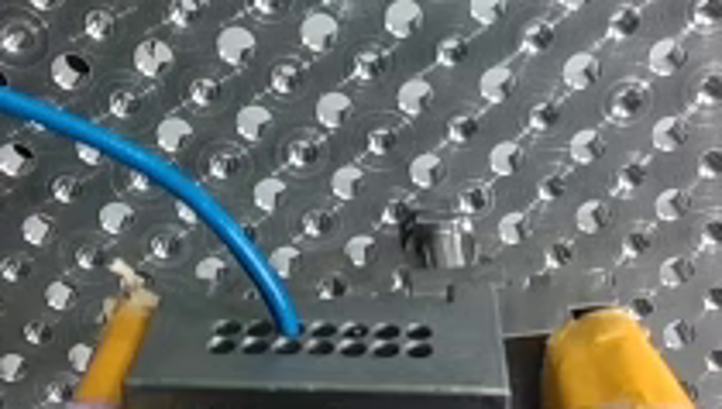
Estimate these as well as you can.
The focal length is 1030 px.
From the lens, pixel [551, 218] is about 266 millimetres away.
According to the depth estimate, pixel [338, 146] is 256 millimetres from the camera.
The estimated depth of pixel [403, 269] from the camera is 273 millimetres.
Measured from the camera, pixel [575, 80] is 249 millimetres away.
